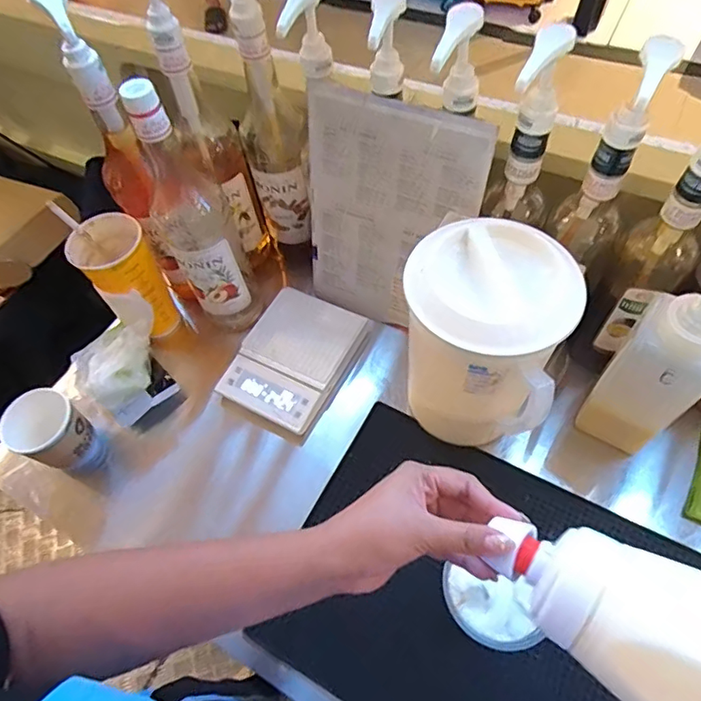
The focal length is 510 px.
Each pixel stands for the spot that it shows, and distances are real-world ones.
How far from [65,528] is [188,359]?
266 mm

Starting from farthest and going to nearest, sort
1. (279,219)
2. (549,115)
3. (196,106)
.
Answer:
(279,219)
(196,106)
(549,115)

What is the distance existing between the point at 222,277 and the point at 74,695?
48.1 cm

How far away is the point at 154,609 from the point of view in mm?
321

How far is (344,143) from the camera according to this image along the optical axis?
55.8 centimetres

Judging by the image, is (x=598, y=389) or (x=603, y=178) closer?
(x=603, y=178)

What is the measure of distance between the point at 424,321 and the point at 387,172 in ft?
0.654

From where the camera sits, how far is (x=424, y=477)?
35.3cm

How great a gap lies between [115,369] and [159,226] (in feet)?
0.581

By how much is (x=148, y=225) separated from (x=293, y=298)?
0.656ft

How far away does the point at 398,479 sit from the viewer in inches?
14.03

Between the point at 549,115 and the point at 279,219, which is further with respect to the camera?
the point at 279,219

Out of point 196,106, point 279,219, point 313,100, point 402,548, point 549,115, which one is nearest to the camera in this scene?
point 402,548

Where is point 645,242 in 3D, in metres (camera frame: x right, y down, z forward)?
(0.292, -0.106, 0.504)

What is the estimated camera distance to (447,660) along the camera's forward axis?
1.669 ft

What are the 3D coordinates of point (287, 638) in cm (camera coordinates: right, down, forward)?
(-6.6, 30.2, 53.4)

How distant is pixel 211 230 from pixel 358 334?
0.221 meters

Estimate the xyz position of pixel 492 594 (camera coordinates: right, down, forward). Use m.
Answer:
(0.118, 0.201, 0.419)

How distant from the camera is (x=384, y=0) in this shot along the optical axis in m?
0.439

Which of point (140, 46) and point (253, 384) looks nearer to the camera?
point (253, 384)

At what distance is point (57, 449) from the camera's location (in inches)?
22.96

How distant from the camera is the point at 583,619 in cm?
27.5

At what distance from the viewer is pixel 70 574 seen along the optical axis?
1.097ft
